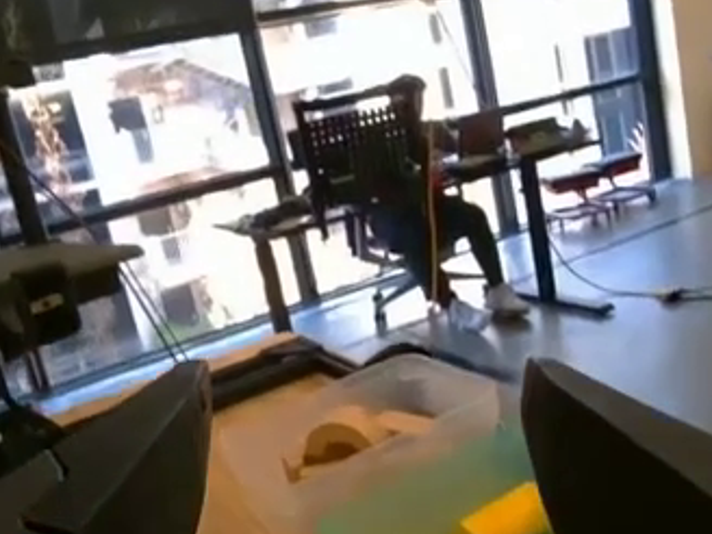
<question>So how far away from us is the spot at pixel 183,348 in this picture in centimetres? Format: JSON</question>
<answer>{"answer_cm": 383}</answer>
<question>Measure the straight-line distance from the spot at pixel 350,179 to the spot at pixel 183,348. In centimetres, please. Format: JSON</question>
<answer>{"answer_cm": 158}</answer>
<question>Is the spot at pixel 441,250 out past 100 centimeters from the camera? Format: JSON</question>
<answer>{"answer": true}</answer>
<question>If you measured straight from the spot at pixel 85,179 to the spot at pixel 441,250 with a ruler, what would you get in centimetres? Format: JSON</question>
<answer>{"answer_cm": 184}</answer>
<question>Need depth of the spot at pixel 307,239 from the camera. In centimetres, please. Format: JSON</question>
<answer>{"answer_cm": 399}</answer>
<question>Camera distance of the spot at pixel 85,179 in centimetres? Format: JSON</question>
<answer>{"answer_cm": 353}</answer>
